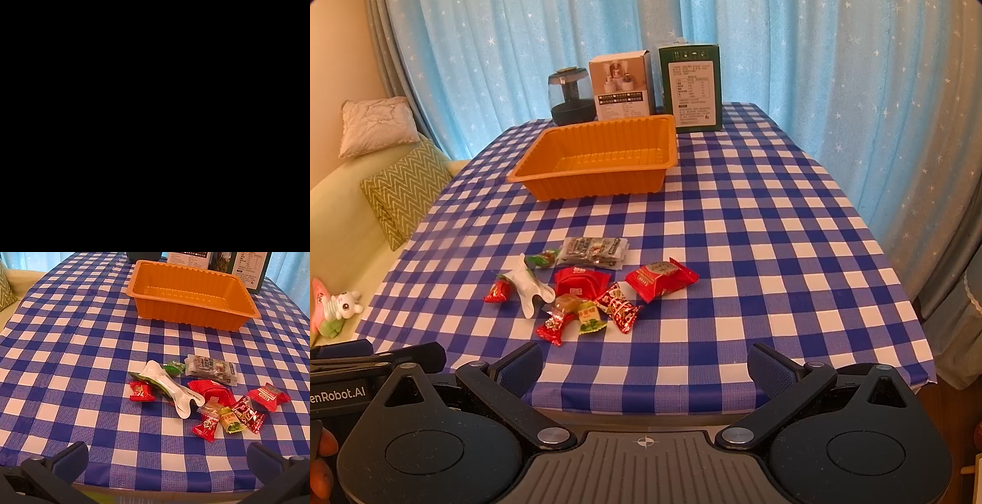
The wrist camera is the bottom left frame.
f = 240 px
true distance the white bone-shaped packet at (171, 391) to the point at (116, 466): 127 millimetres
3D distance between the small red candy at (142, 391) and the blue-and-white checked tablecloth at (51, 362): 168 millimetres
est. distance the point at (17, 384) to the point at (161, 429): 230 millimetres
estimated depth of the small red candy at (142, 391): 330 millimetres
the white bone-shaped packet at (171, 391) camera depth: 329 millimetres
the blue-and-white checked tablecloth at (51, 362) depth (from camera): 377 millimetres
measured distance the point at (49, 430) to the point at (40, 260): 1288 millimetres
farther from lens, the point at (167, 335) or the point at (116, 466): the point at (167, 335)
